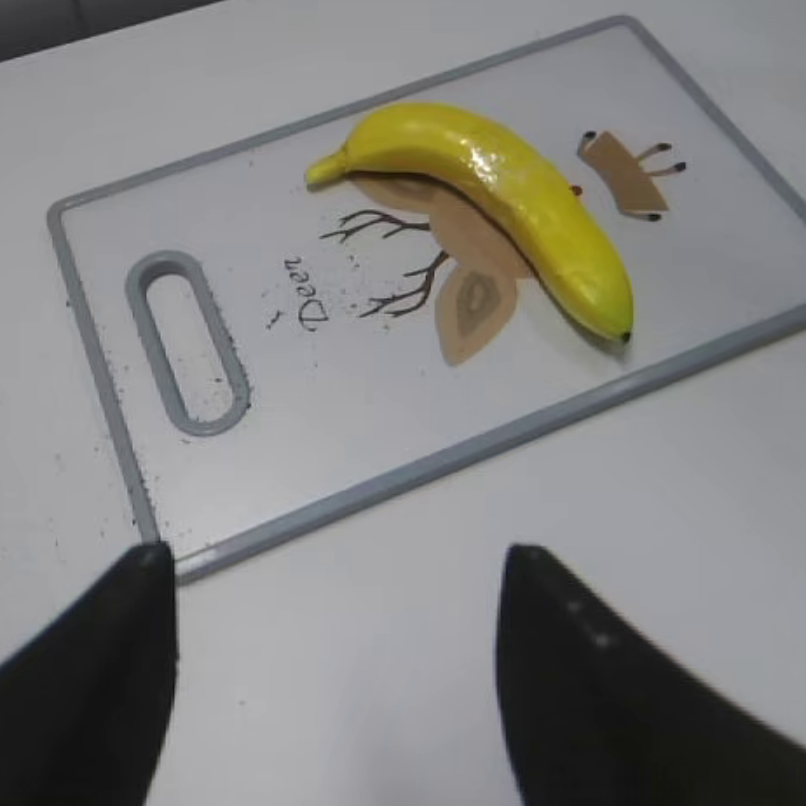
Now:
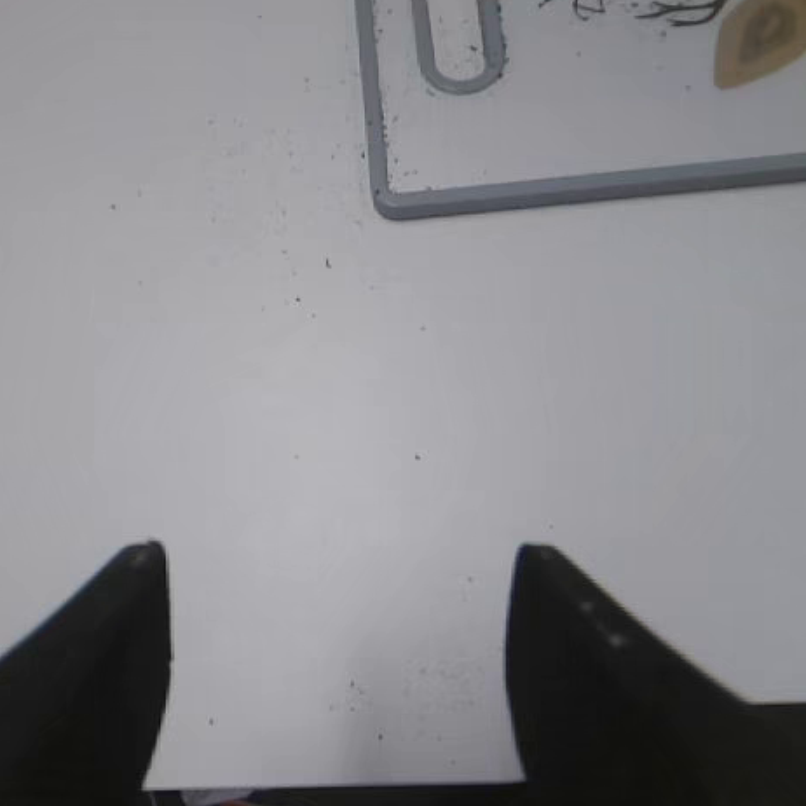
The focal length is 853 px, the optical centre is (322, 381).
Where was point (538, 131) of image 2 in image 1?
[299, 452]
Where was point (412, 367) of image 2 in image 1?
[242, 751]
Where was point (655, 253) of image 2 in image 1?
[445, 547]
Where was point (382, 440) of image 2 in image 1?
out of view
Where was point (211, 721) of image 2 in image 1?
out of view
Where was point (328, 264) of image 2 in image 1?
hidden
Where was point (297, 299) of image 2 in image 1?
hidden
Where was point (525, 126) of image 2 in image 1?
[286, 450]
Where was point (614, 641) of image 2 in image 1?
on the gripper
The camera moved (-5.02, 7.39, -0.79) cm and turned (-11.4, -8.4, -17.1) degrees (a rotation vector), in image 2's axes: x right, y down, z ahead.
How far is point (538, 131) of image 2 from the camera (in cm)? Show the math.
Match in image 1: (299, 452)
Lens distortion: small
Corrected for the turn = (299, 452) rotated by (11.4, 8.4, 17.1) degrees = (429, 293)
Parallax in y = 293 - 131 = 162 px
Pixels from centre = 293 - 381 = -88 px
Depth = (focal length * move down - pixels from centre * move ahead) / parallax = (853 * 7.39 - (-88) * (-0.79)) / 162 = (6303.67 - 69.52) / 162 = 6234.15 / 162 = 38.5 cm
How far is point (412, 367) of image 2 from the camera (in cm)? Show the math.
Match in image 1: (242, 751)
Lens distortion: small
Corrected for the turn = (242, 751) rotated by (11.4, 8.4, 17.1) degrees = (293, 544)
Parallax in y = 544 - 367 = 177 px
Pixels from centre = 544 - 381 = 163 px
Depth = (focal length * move down - pixels from centre * move ahead) / parallax = (853 * 7.39 - 163 * (-0.79)) / 177 = (6303.67 - (-128.77)) / 177 = 6432.44 / 177 = 36.3 cm
